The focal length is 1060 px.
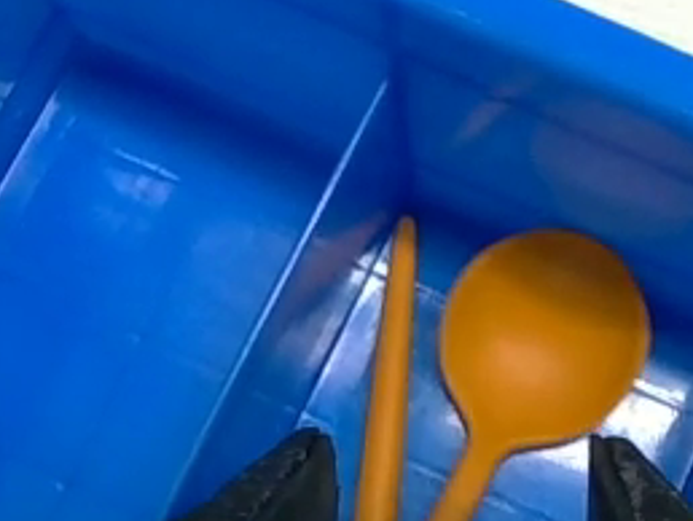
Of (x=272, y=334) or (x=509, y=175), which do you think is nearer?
(x=272, y=334)

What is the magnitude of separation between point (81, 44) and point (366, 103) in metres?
0.08

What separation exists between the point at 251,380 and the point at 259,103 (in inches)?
2.72

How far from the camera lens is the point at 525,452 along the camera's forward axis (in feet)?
0.71

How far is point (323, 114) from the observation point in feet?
0.69

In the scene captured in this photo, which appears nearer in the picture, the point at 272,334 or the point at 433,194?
the point at 272,334

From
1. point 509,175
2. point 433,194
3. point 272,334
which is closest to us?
point 272,334

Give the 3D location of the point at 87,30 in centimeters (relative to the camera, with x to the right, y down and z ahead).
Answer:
(-5.3, -4.8, 23.5)

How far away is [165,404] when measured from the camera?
0.742 ft

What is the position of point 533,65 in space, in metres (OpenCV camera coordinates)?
(0.028, -0.029, 0.158)

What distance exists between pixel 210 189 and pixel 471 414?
0.08 meters

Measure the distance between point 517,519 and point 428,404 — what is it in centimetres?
3.0

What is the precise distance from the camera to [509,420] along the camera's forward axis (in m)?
0.21

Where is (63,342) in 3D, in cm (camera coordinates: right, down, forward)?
(-5.9, 1.8, 23.2)

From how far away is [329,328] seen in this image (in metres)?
0.22

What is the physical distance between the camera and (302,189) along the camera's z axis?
23.6cm

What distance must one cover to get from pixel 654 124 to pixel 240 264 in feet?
0.35

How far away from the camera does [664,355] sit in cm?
21.7

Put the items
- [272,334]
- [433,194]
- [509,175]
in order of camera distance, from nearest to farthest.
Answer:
[272,334] → [509,175] → [433,194]

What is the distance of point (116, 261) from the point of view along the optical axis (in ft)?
0.77

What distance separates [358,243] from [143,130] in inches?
2.42

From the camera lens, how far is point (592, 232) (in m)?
0.21
